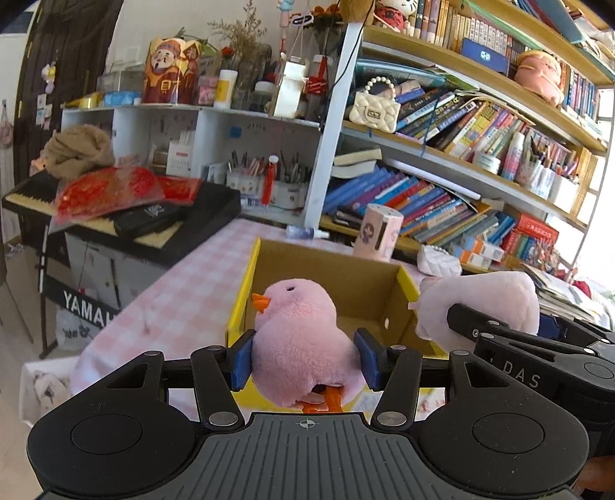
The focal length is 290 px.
**Point to a pink checked cloth. Format: JSON**
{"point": [185, 296]}

**please estimate depth for point x=266, y=146
(Unit: inches) Format: JSON**
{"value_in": 38.7}

**Camera distance of point x=322, y=52 in inches? Format: JSON**
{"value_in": 28.6}

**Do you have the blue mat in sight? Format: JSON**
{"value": false}

